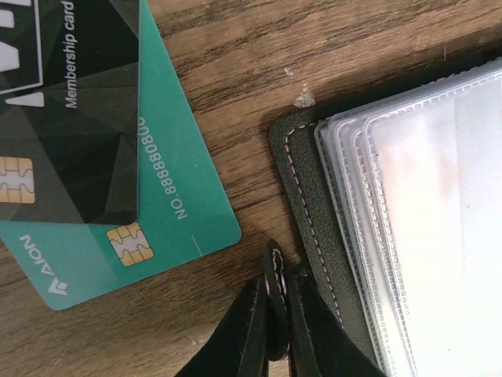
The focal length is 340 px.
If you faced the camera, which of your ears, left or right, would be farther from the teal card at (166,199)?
left
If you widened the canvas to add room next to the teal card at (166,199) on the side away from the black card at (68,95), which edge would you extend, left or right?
right
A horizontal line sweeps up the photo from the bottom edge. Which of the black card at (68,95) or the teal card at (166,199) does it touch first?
the teal card
